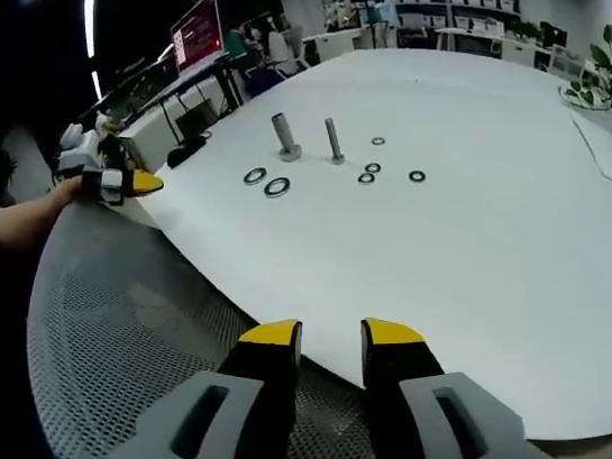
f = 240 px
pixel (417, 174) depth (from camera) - 0.239 m.
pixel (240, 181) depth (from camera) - 0.334 m.
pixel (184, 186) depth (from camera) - 0.390 m.
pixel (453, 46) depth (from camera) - 2.556 m.
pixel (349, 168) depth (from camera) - 0.279 m.
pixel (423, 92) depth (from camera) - 0.390 m.
